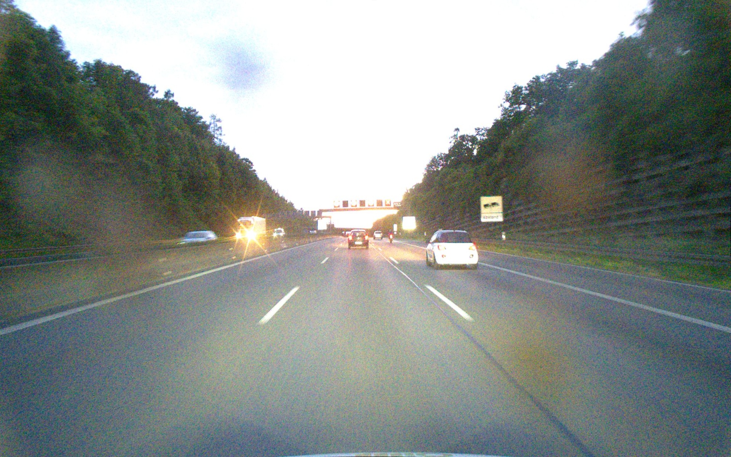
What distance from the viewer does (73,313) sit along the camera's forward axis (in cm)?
1109

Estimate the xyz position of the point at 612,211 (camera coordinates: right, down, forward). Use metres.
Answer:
(13.72, -0.71, 35.00)

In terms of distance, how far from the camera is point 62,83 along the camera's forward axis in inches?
2817

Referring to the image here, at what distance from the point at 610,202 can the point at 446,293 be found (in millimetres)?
24381

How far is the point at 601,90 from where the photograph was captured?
38.7 meters

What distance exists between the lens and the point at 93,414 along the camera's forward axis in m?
5.08

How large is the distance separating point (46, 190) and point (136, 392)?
229 ft

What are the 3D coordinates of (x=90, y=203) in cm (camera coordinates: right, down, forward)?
(-3387, -240, 7421)

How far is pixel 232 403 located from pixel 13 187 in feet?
211

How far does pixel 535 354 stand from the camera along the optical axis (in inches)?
295

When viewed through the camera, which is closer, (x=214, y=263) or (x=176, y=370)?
(x=176, y=370)

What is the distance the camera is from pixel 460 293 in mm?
14470

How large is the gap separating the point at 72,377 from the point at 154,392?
120 cm

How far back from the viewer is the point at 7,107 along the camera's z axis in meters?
68.5

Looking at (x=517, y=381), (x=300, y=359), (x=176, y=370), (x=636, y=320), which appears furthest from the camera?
(x=636, y=320)

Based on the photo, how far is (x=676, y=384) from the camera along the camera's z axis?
6.12 metres

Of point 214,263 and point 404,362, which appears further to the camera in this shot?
point 214,263

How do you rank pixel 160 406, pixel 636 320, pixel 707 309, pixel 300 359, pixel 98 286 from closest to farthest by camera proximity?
pixel 160 406 < pixel 300 359 < pixel 636 320 < pixel 707 309 < pixel 98 286

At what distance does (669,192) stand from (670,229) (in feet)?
5.61

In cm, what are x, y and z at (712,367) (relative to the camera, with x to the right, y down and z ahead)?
(376, 150, 678)

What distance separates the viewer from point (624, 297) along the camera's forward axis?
13.8 m

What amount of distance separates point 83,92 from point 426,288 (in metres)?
75.4

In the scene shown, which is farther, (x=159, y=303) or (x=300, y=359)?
(x=159, y=303)
